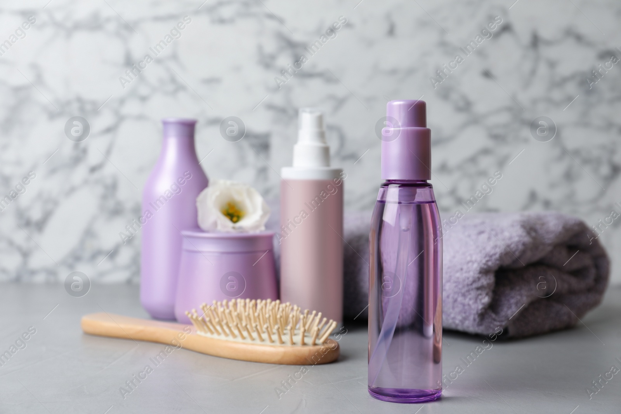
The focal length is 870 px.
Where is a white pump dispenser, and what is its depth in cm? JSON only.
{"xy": [311, 223], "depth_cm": 66.0}
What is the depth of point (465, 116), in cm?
83.9
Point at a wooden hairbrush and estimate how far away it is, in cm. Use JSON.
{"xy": [234, 333], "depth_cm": 59.0}
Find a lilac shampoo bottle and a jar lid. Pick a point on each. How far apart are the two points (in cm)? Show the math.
Lilac shampoo bottle: pixel (405, 264), depth ≈ 51.8 cm
Jar lid: pixel (227, 241), depth ≈ 64.6 cm
Difference across the image ≈ 11.9 cm
Depth difference = 64.6 − 51.8 = 12.8 cm
Straight-line distance = √(difference across the image² + depth difference²) = √(11.9² + 12.8²) = 17.5 cm
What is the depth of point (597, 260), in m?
0.698
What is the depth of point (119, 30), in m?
0.831
